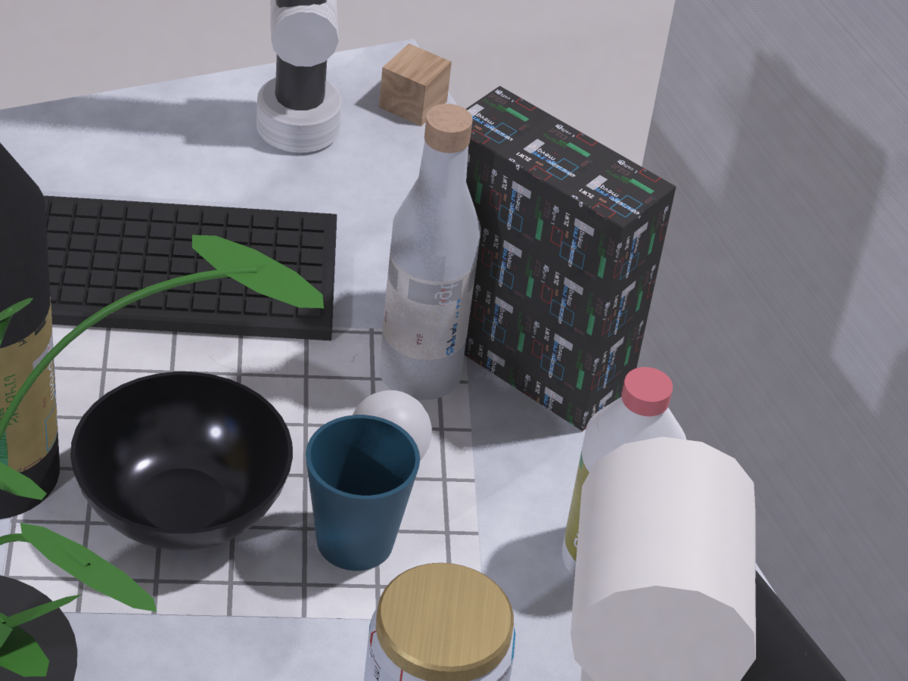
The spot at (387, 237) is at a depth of 160 centimetres.
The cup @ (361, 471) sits 137 centimetres from the camera.
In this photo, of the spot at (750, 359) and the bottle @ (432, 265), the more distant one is the spot at (750, 359).
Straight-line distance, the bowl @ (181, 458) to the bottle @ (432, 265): 22 centimetres.
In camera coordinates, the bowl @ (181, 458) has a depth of 141 centimetres.
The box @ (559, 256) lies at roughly 139 centimetres from the camera.
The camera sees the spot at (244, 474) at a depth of 140 centimetres.
